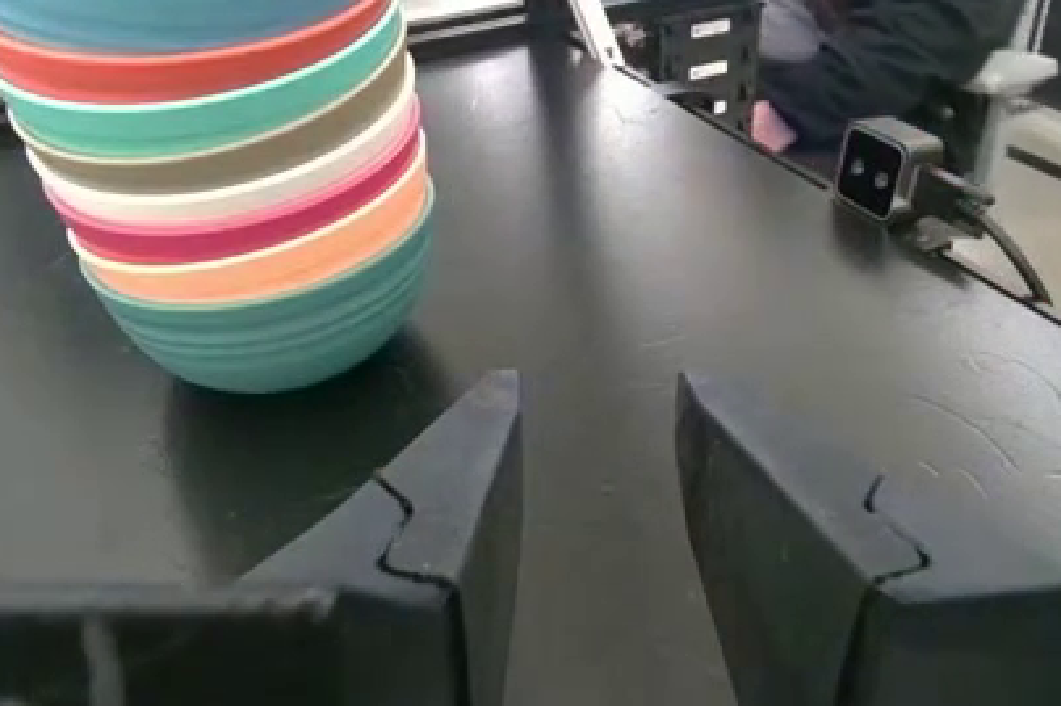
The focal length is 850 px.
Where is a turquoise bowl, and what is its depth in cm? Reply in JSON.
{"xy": [258, 347], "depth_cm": 33.5}
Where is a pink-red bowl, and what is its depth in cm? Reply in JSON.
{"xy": [59, 74], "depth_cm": 26.3}
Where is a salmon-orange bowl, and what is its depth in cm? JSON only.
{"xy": [292, 266], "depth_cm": 31.7}
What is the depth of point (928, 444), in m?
0.32
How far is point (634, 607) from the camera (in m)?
0.27
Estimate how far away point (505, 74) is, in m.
0.71
